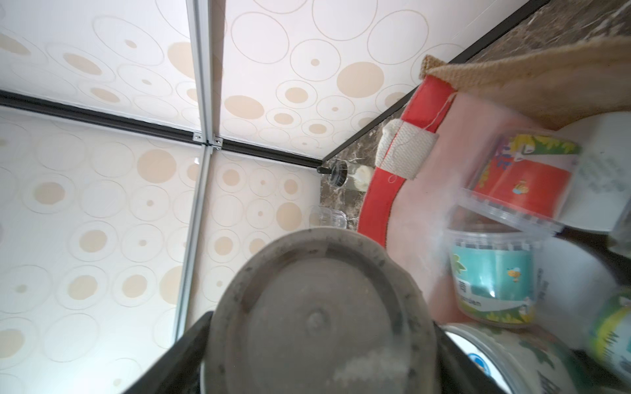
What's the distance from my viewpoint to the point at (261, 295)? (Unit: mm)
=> 78 mm.
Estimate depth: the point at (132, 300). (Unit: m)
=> It's 0.618 m away.
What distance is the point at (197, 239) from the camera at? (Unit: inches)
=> 27.5 in.
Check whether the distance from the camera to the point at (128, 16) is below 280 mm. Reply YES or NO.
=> NO.
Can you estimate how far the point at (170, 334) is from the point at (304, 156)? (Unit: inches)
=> I'd say 27.4 in.
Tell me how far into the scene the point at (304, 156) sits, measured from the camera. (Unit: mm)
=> Roughly 896 mm.
